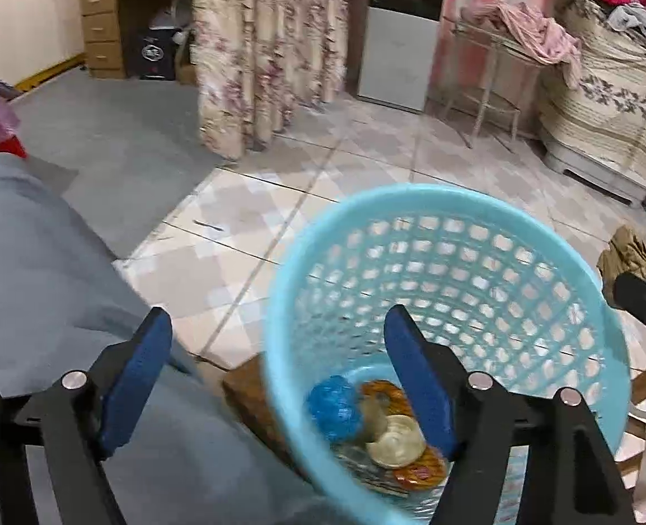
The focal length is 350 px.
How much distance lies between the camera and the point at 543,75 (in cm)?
139.8

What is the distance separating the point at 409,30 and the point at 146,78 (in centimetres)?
154.4

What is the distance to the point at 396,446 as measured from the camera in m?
0.32

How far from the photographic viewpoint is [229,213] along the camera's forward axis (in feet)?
3.13

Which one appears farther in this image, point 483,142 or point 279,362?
point 483,142

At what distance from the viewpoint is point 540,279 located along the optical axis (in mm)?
255

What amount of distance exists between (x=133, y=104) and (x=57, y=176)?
25.35 inches

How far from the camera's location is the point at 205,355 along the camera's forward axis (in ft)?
2.21

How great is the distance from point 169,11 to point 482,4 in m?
1.71

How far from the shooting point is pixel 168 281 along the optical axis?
30.56 inches

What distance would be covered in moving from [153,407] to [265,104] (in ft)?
3.57

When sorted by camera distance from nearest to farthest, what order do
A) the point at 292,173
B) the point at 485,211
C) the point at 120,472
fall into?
the point at 120,472, the point at 485,211, the point at 292,173

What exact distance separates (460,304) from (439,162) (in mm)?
1114

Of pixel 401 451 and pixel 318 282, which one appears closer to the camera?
pixel 318 282

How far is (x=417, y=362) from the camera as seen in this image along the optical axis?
0.09 meters

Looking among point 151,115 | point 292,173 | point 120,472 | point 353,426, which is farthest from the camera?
point 151,115

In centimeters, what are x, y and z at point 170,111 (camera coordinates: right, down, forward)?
(-69.6, -69.3, 137.8)

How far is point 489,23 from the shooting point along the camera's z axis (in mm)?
1035

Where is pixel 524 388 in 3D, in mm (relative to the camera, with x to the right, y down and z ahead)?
(189, 120, 268)

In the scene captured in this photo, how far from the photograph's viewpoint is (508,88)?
1524mm

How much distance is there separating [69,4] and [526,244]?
10.247 ft

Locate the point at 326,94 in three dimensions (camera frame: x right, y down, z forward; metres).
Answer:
(0.029, -0.723, 1.380)
